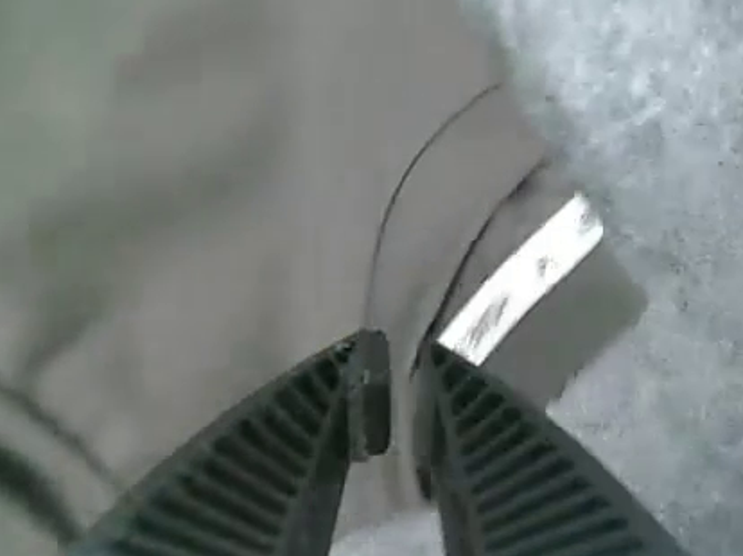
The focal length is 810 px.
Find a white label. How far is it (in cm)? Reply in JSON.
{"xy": [521, 271], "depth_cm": 19.1}
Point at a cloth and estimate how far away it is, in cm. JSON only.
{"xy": [164, 155], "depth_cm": 18.7}
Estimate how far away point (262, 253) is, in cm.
19.4
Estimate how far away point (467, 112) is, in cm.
19.5
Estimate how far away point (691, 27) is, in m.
0.20
